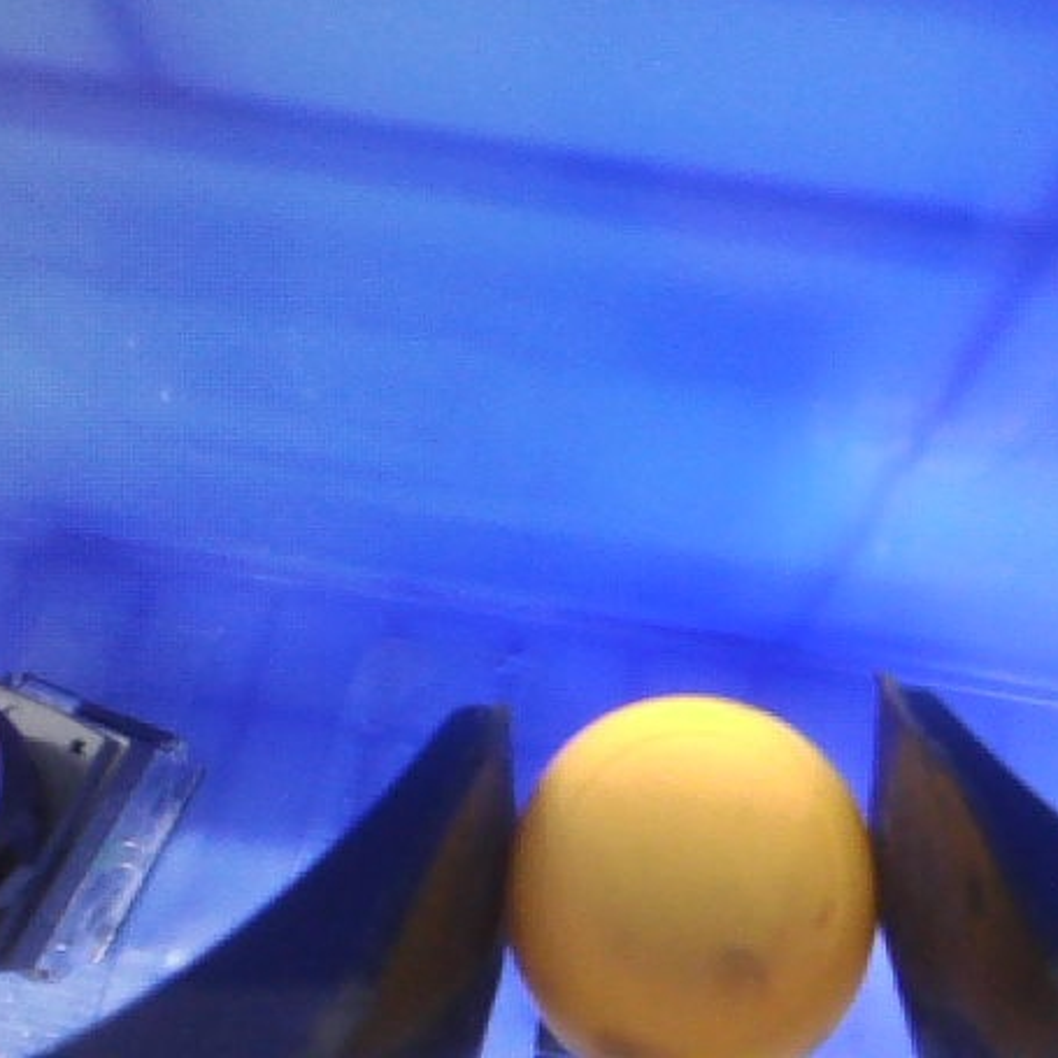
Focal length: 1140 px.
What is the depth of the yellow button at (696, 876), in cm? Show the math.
Real size ≈ 3.4 cm
Edges: (510, 876), (873, 876)
Apparent size = 873 - 510 = 363 px
Depth = focal length × real size / apparent size = 1140 × 3.4 / 363 = 10.7 cm
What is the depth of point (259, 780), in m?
0.175
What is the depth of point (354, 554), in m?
0.169
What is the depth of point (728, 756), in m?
0.112
